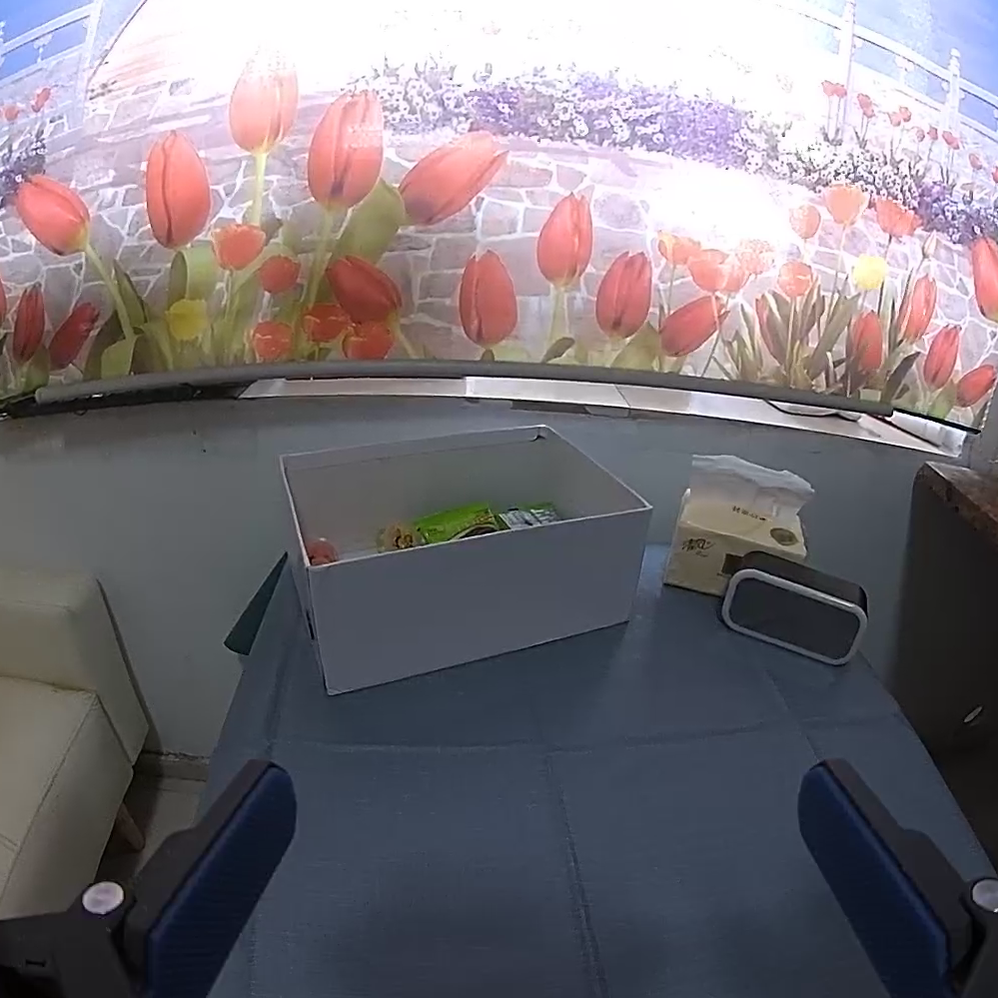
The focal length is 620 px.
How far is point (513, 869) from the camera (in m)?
0.354
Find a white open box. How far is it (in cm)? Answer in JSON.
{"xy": [463, 586], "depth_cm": 45.9}
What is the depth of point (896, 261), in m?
0.595
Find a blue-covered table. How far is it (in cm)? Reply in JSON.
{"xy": [562, 876], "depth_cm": 35.2}
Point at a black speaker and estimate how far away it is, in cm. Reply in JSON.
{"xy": [797, 606], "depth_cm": 54.0}
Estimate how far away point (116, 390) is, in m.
0.548
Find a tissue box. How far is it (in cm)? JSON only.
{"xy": [737, 536], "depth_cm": 58.4}
